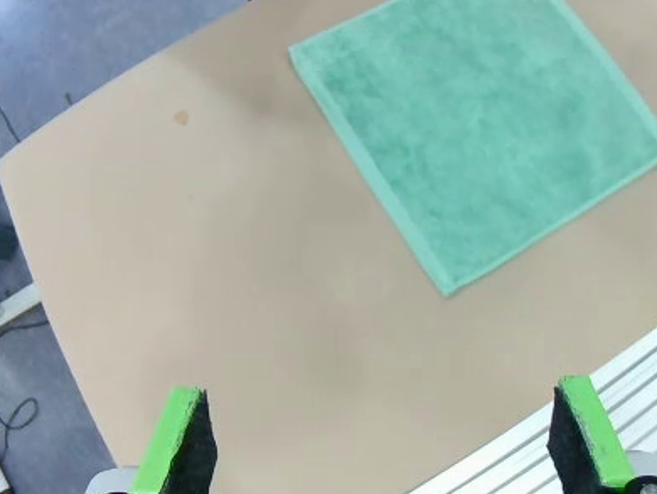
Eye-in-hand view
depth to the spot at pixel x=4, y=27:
1837 millimeters
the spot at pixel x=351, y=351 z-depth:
639 millimeters
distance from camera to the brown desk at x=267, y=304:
659 millimeters
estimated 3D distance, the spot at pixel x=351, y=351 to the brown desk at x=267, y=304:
104 millimeters
